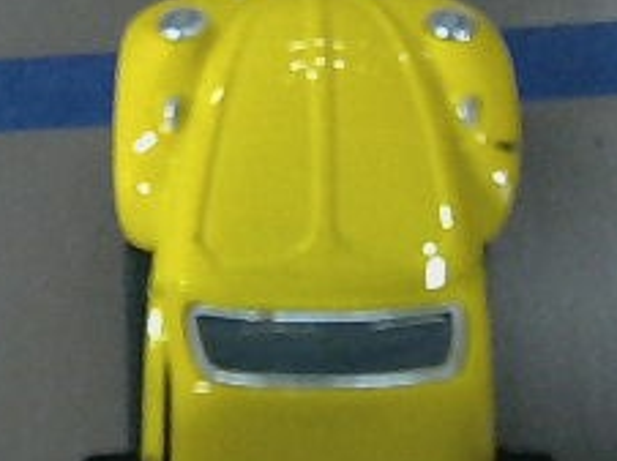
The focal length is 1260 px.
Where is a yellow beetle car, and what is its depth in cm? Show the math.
Location: (318, 137)
Edge pixels: (143, 347), (490, 347)
Size in pixels = 490 − 143 = 347 px
Physical size ≈ 3.8 cm
Depth = focal length × physical size ÷ size in pixels = 1260 × 3.8 ÷ 347 = 13.8 cm
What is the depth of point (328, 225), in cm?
14.0
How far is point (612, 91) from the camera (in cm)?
17.6
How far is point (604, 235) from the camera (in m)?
0.177
